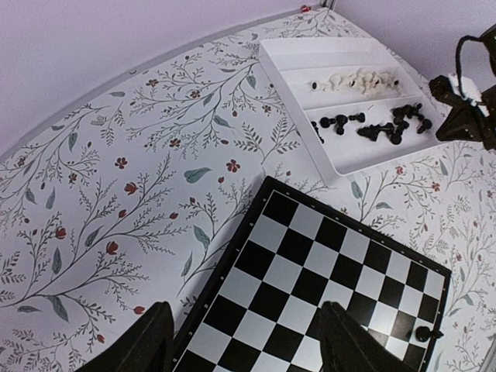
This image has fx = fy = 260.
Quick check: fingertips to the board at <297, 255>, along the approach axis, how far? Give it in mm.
about 142 mm
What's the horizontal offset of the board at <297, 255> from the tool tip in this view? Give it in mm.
52 mm right
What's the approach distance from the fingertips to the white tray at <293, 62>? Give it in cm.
about 40.9 cm
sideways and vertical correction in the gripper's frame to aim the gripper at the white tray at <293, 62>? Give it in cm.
8.1 cm right, then 9.4 cm up
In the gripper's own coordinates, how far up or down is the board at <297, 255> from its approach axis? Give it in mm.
93 mm down
